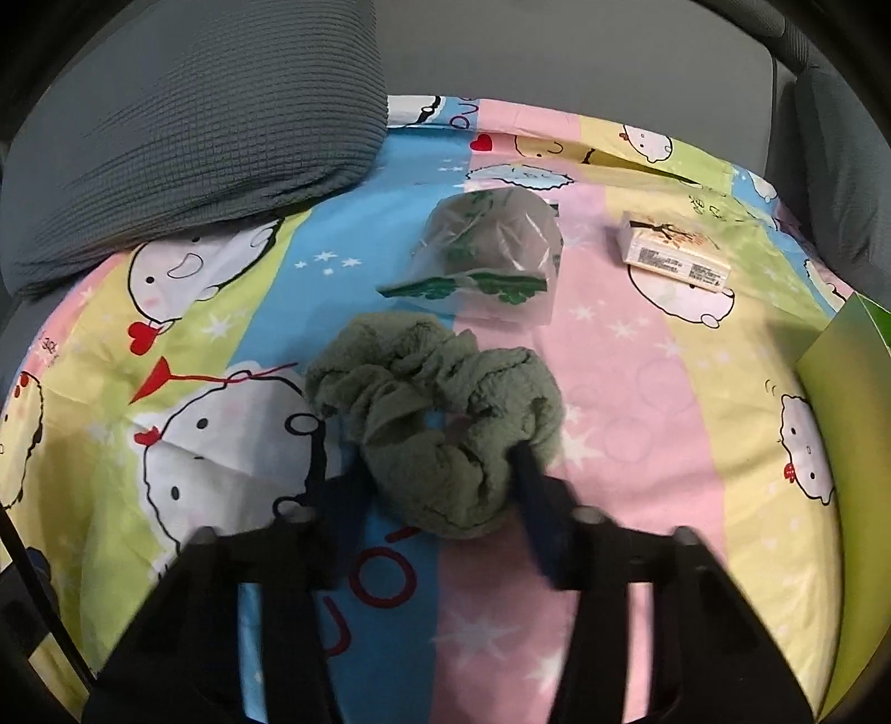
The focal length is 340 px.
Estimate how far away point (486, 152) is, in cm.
35.6
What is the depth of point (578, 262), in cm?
19.5
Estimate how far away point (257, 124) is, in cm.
17.7
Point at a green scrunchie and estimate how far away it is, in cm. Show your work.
Pixel: (391, 368)
Endpoints: (374, 477), (493, 349)
Apparent span = √((493 − 374)² + (477 − 349)²) = 175 px
True span ≈ 5.7 cm
Depth = focal length × true span / apparent span = 340 × 5.7 / 175 = 11.1 cm
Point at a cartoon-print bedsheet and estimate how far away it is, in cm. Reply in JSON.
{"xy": [156, 413], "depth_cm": 13.2}
